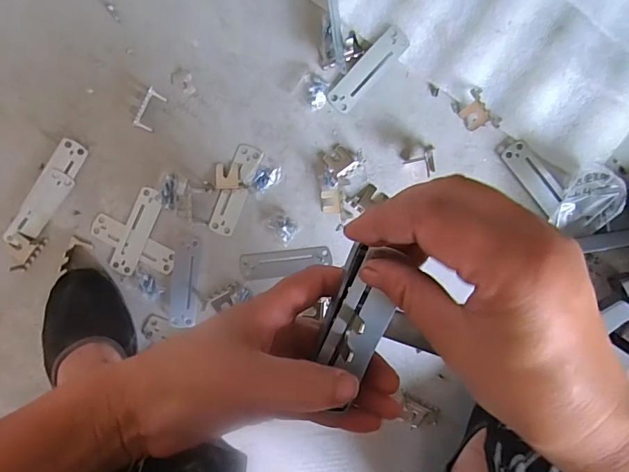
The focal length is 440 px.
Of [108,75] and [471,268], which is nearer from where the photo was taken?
[471,268]

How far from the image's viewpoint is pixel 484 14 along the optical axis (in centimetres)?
42.1

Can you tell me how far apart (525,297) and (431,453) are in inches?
15.49

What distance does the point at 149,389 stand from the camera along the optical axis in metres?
0.201

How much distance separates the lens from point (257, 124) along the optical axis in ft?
1.481

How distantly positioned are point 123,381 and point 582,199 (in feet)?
1.342

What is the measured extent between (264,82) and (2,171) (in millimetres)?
295

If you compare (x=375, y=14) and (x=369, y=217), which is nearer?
(x=369, y=217)

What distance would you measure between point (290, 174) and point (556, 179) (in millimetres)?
273

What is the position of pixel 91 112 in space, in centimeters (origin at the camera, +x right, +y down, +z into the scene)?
(-23.1, -12.8, 45.4)

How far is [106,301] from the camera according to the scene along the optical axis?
442 mm

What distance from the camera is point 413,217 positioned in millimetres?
173

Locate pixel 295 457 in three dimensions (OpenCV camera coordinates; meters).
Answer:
(-0.021, 0.245, 0.485)

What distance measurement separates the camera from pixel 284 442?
0.486m

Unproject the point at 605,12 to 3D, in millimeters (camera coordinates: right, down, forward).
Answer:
(286, -219, 430)

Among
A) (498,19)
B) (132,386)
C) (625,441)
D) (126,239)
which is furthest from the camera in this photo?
(126,239)

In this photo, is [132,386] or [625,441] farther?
[132,386]

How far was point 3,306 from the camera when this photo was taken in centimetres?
47.5

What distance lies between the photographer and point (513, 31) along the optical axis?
424 millimetres

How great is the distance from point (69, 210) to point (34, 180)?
1.81 inches

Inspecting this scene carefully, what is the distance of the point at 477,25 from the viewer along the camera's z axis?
0.423 m

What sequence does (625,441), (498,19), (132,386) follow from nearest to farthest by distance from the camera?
(625,441), (132,386), (498,19)

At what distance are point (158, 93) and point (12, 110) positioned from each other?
0.157 meters
